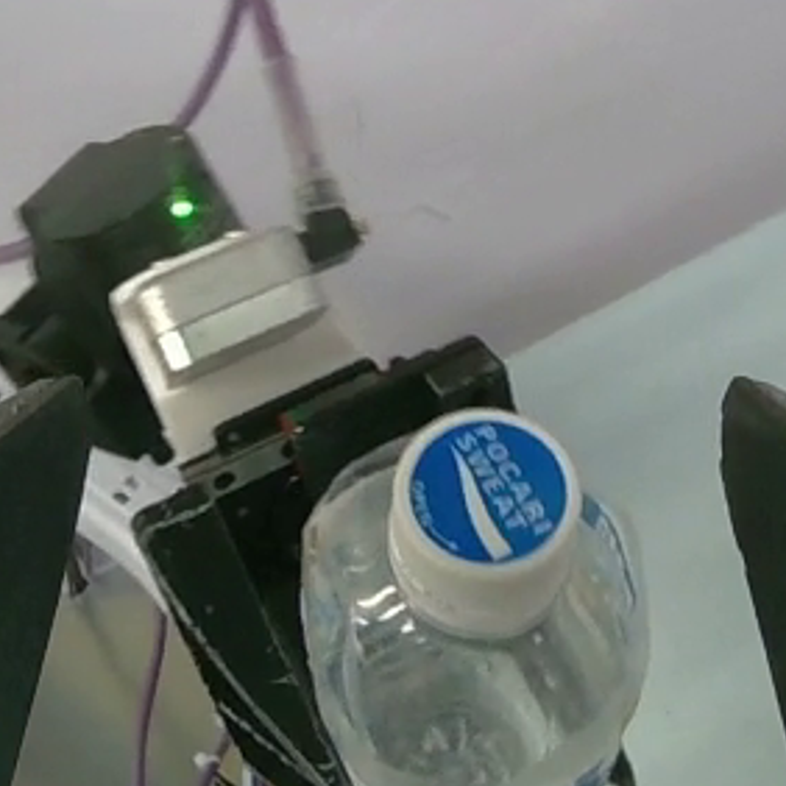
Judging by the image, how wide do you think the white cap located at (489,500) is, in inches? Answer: Approximately 1.2 inches
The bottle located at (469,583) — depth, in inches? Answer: Approximately 6.8 inches
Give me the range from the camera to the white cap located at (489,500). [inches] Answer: Approximately 7.0 inches
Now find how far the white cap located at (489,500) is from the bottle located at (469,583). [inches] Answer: Approximately 0.5 inches
